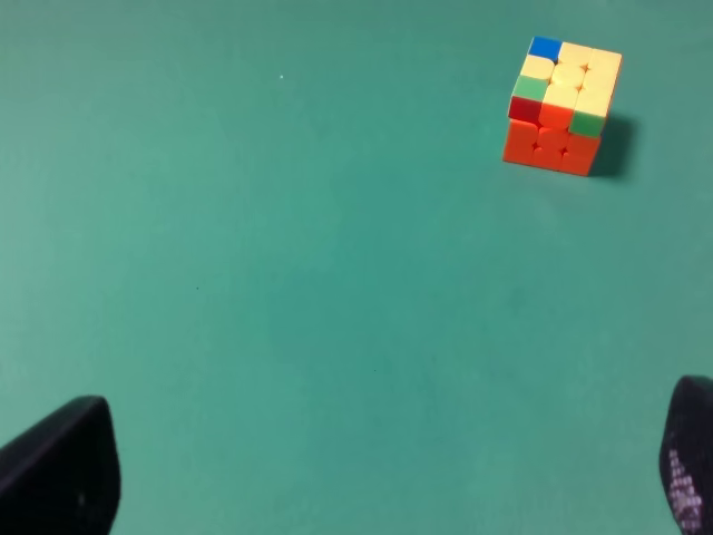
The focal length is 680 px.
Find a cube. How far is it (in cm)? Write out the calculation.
Position in the image: (565, 84)
Edges: (546, 169), (573, 45)
Size in the image = √((573 − 546)² + (169 − 45)²) = 127 px
Actual size ≈ 6.3 cm
Depth = focal length × actual size ÷ size in the image = 680 × 6.3 ÷ 127 = 33.7 cm
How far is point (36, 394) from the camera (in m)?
0.312
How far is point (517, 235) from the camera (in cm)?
34.3
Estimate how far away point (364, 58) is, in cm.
40.3
